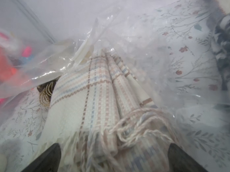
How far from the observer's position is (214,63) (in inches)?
7.47

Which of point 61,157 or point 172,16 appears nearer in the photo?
point 61,157

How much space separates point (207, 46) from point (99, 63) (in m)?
0.217

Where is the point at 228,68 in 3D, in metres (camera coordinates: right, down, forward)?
(0.147, -0.021, 0.145)

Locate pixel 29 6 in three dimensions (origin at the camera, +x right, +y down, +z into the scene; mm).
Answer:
(-429, -374, 557)

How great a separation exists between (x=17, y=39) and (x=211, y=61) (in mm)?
637

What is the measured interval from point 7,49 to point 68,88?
1.363ft

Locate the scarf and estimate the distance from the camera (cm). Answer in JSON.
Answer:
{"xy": [95, 93], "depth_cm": 17.5}

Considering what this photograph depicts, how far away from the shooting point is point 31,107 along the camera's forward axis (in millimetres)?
404

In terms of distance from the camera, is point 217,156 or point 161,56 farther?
point 161,56

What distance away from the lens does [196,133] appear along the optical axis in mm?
146

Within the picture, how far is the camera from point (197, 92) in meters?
0.175

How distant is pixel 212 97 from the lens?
16.1 cm

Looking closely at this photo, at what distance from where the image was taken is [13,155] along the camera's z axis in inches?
11.30

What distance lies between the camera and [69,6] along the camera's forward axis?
1.670 ft

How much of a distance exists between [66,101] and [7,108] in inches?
17.18

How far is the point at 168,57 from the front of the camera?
0.807 feet

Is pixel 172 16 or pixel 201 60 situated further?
pixel 172 16
